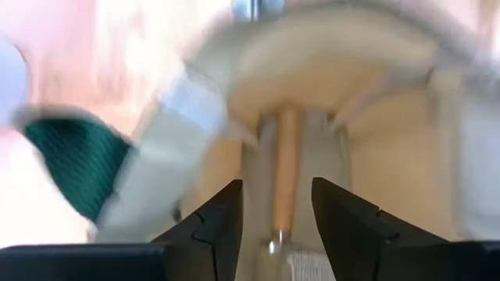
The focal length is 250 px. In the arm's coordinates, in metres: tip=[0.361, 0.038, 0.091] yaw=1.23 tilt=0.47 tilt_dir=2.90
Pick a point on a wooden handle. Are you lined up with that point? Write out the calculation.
Wooden handle: pixel (285, 168)
Where the gripper would land: (271, 181)
Error right in the picture ≈ 0.011 m
Error up in the picture ≈ 0.010 m
Picture right, in the arm's axes = (cos(yaw), sin(yaw)) = (cos(1.23), sin(1.23)) = (0.334, 0.942)
Picture up, in the arm's axes = (-sin(yaw), cos(yaw)) = (-0.942, 0.334)
Move = error right × picture right + error up × picture up = 0.011 × (0.334, 0.942) + 0.010 × (-0.942, 0.334) = (-0.006, 0.014) m
Goal = tip + move = (0.361, 0.038) + (-0.006, 0.014) = (0.355, 0.052) m
Length of the move = √((-0.006)² + 0.014²) = 0.015 m
Lined up (within 0.02 m)? 0.015 < 0.02, so yes
